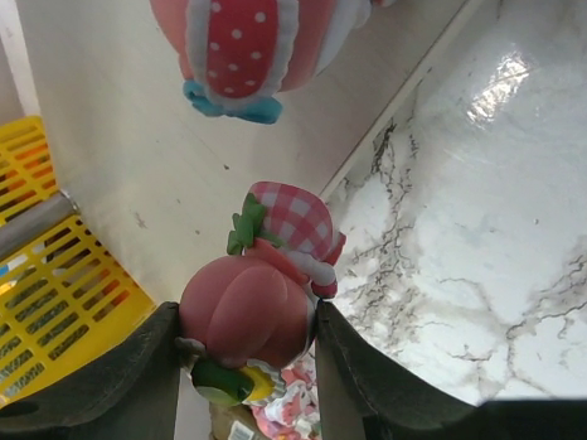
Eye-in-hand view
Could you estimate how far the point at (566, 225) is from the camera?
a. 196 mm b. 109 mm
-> a
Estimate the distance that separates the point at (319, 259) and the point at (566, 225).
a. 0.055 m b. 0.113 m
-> b
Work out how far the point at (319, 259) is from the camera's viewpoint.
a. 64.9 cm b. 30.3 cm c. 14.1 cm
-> c
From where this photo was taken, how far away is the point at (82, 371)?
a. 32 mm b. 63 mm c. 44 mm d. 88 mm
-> d
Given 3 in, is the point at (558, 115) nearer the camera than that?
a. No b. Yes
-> a
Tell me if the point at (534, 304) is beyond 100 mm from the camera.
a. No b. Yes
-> b
